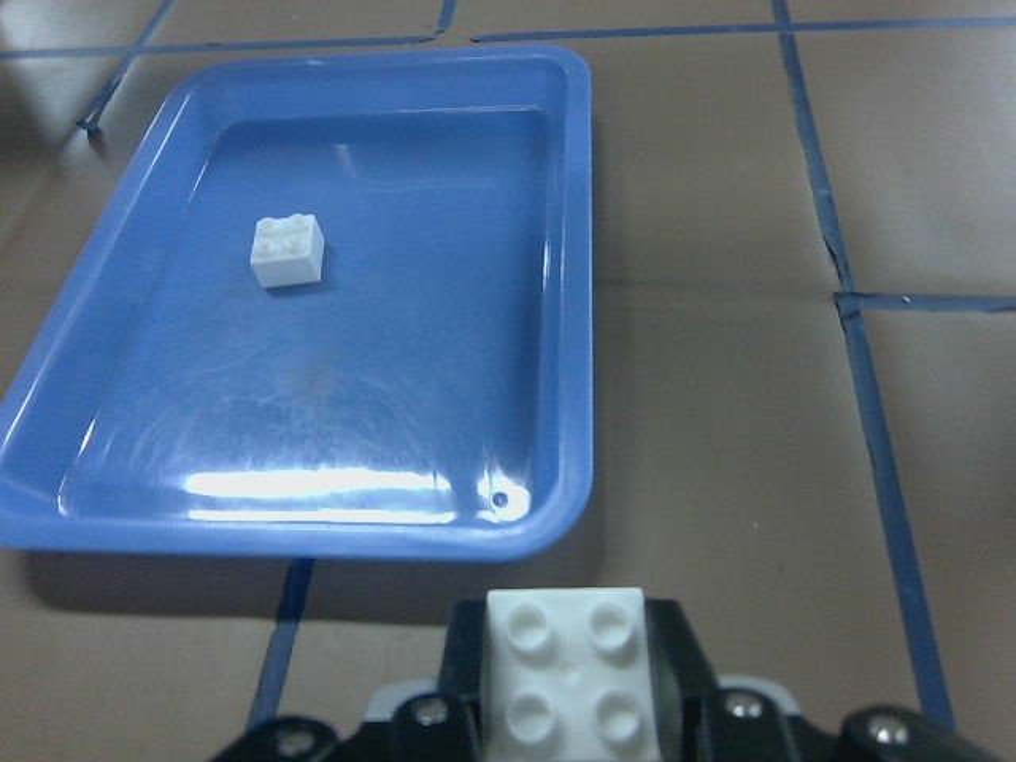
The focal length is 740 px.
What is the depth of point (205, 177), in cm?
46.5
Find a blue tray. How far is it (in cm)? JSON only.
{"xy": [392, 408], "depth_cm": 34.7}
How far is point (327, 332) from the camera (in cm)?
37.9
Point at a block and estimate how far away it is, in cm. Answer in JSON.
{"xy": [288, 253], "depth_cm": 38.9}
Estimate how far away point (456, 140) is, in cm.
46.3
